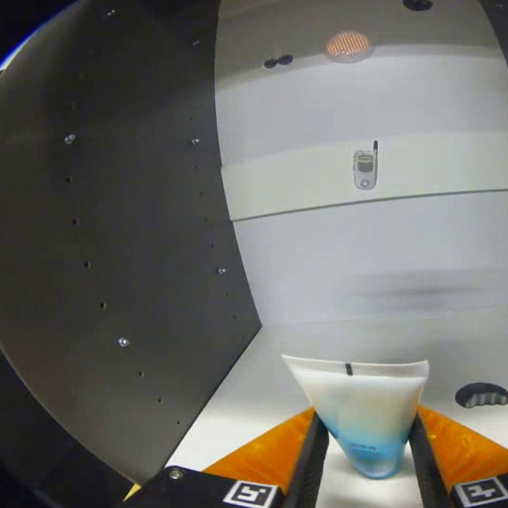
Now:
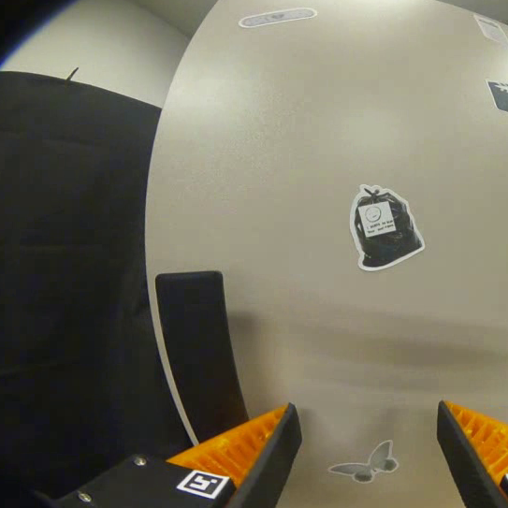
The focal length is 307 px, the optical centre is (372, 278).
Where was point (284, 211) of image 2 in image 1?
out of view
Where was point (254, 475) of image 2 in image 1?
on the gripper
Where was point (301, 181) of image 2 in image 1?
out of view
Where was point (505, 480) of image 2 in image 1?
on the gripper
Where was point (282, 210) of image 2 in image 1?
out of view
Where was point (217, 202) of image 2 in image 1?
out of view
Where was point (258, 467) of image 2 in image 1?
on the gripper
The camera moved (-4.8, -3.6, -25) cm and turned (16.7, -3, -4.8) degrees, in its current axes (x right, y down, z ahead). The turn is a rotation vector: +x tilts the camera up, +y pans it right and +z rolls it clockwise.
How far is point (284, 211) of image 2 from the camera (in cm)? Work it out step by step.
Same point in image 1: out of view, so can't triangulate
Estimated depth: about 14.7 cm
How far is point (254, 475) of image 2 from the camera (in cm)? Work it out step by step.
Same point in image 1: it moves with the camera, so can't triangulate
Estimated depth: about 7.8 cm
